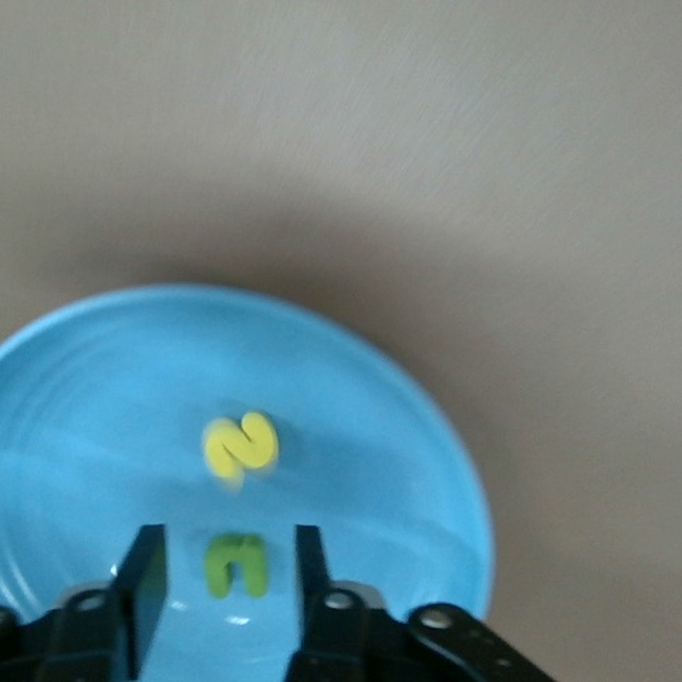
<question>Distance of the blue plate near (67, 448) from the lens? Answer in a sentence.</question>
<answer>The depth is 20.2 cm.</answer>
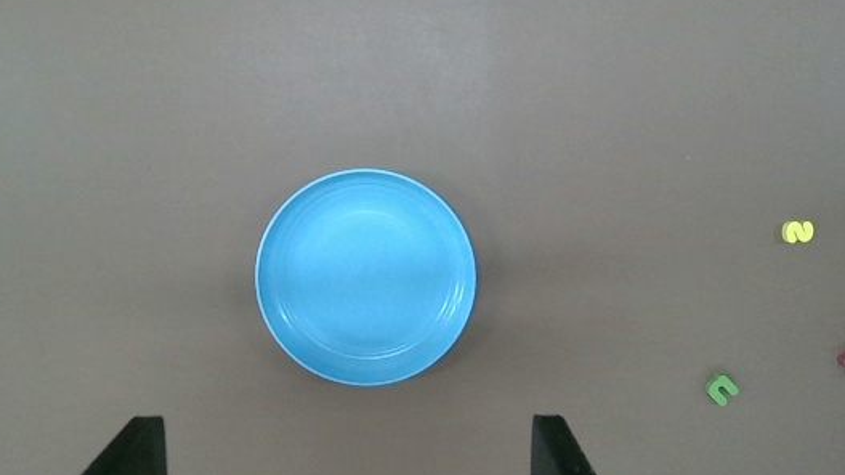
<question>Distance of the blue plate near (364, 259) from the lens? Answer in a sentence.</question>
<answer>The depth is 57.3 cm.</answer>
